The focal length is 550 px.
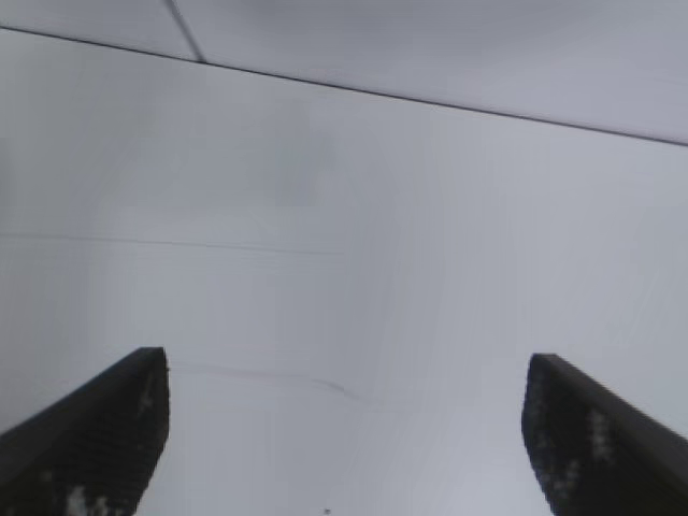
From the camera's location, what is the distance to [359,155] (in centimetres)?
32.5

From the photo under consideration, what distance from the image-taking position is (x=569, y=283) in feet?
1.039

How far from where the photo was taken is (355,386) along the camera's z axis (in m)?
0.311

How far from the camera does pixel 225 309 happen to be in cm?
31.6

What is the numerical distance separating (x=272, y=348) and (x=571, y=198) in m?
0.193

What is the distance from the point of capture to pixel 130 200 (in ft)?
1.056

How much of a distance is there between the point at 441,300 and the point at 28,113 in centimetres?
26.5

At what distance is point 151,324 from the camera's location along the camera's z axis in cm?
31.5

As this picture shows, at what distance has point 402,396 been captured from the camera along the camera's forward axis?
310 mm

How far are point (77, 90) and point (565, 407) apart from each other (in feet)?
1.066

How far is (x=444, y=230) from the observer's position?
32.0 cm

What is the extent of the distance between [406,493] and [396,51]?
0.237 metres

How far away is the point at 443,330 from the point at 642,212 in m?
0.134

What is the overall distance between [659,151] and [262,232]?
23.6 cm

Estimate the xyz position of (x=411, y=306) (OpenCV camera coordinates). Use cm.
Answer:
(3.7, 3.5, 31.5)

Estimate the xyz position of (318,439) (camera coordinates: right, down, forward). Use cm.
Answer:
(-1.6, 10.8, 30.8)

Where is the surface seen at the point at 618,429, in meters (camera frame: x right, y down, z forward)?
(0.043, 0.029, 0.088)

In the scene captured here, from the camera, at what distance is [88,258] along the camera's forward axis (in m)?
0.319
